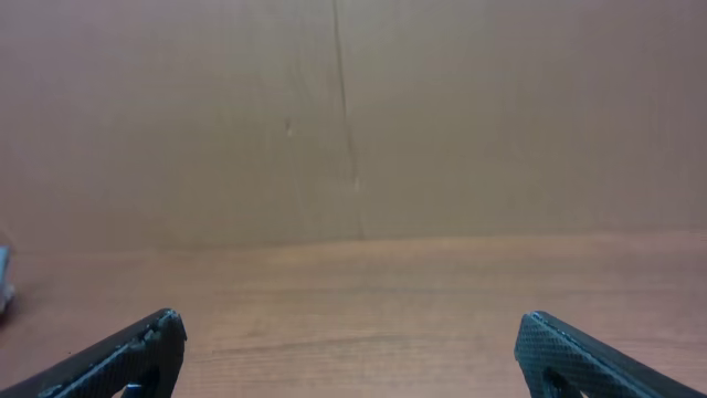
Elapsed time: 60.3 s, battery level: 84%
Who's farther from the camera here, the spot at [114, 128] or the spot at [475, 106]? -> the spot at [114, 128]
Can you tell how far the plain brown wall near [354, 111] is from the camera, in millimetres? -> 580 millimetres
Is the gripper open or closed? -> Open
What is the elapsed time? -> 60.3 s
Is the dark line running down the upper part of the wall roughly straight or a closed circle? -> Roughly straight
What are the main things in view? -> Two dark gripper fingers, a wooden-looking surface, a plain brownish wall, and part of a blue and pale object at the left edge
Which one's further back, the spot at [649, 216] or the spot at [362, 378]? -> the spot at [649, 216]
